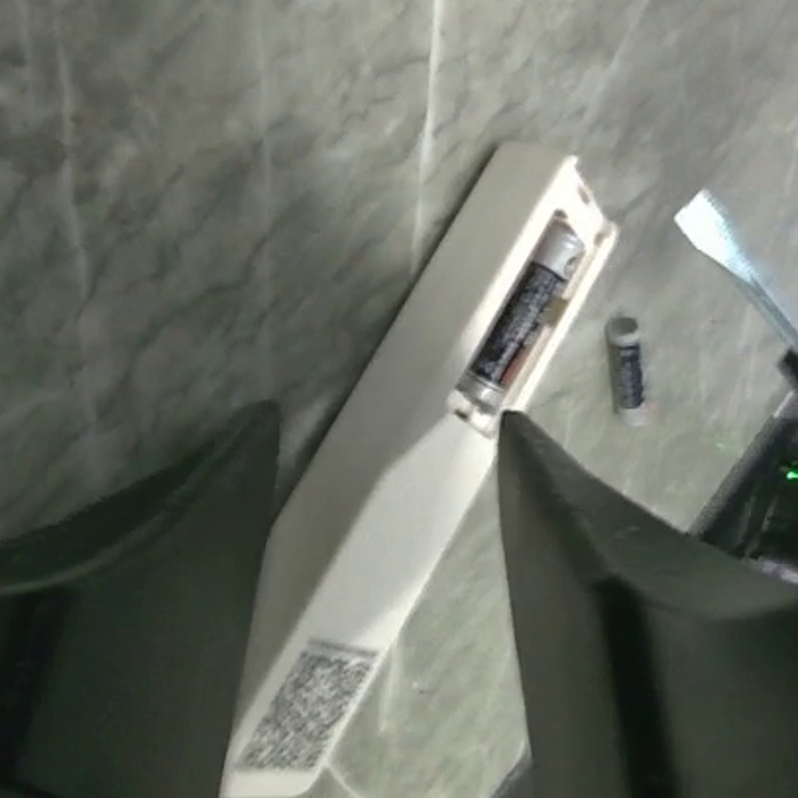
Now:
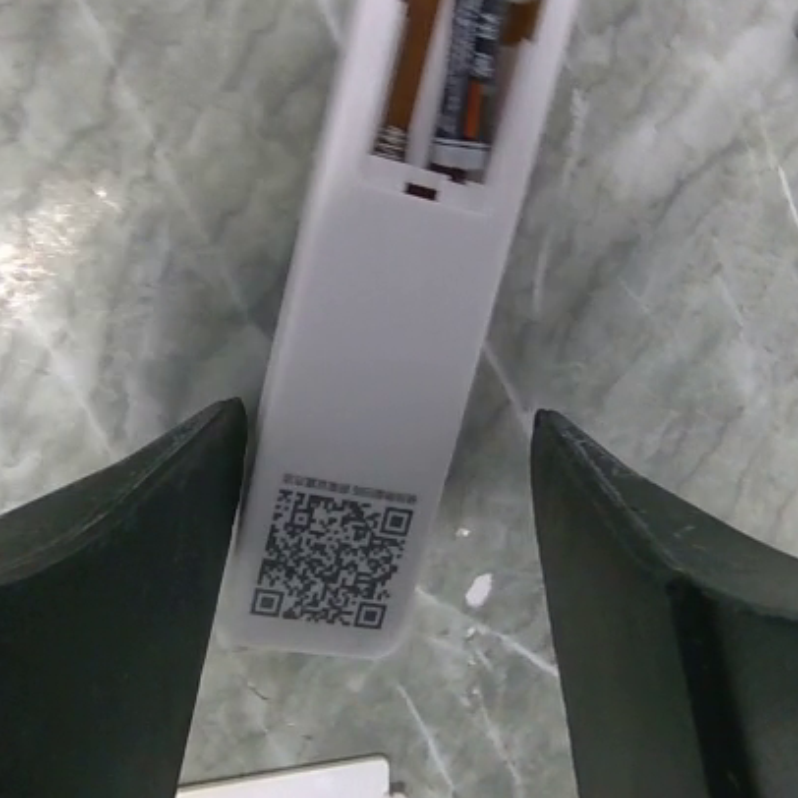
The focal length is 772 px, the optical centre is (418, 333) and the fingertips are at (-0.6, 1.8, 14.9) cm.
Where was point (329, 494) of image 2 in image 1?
[329, 654]
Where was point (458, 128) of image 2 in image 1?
[499, 376]
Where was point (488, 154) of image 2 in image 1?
[503, 396]
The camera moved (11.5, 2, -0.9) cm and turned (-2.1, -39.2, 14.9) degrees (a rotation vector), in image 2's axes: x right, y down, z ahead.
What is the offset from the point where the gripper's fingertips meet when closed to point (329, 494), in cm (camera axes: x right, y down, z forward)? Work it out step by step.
Match in image 1: (329, 654)
Lens distortion: small
Corrected for the turn = (329, 654) rotated by (2.1, 39.2, -14.9) degrees = (1014, 622)
Parallax in x = 1014 - 329 = 685 px
Pixels from centre = 1014 - 418 = 596 px
Depth = (focal length * move right - pixels from centre * move ahead) / parallax = (772 * 11.5 - 596 * (-0.9)) / 685 = (8878 - (-536.4)) / 685 = 9414.4 / 685 = 13.7 cm
Right of the camera = (x - centre x) * depth / focal length = (329 - 418) * 13.7 / 772 = -1.6 cm
Down from the camera = (y - centre y) * depth / focal length = (494 - 333) * 13.7 / 772 = 2.9 cm
From the fingertips = (right, down, depth) - fingertips = (-1.6, 2.9, 13.7) - (-0.6, 1.8, 14.9) = (-1.0, 1.1, -1.2) cm
Is that point where the fingertips would close? yes
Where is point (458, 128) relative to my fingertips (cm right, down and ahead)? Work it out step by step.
Match in image 1: (499, 376)
Lens distortion: small
Corrected for the turn = (499, 376) rotated by (2.1, 39.2, -14.9) degrees = (1196, 237)
Parallax in x = 1196 - 458 = 738 px
Pixels from centre = 1196 - 418 = 778 px
Depth = (focal length * move right - pixels from centre * move ahead) / parallax = (772 * 11.5 - 778 * (-0.9)) / 738 = (8878 - (-700.2)) / 738 = 9578.2 / 738 = 13.0 cm
Right of the camera = (x - centre x) * depth / focal length = (458 - 418) * 13.0 / 772 = 0.7 cm
Down from the camera = (y - centre y) * depth / focal length = (128 - 333) * 13.0 / 772 = -3.5 cm
From the fingertips = (right, down, depth) - fingertips = (0.7, -3.5, 13.0) - (-0.6, 1.8, 14.9) = (1.3, -5.3, -1.9) cm
Is that point where the fingertips would close? no
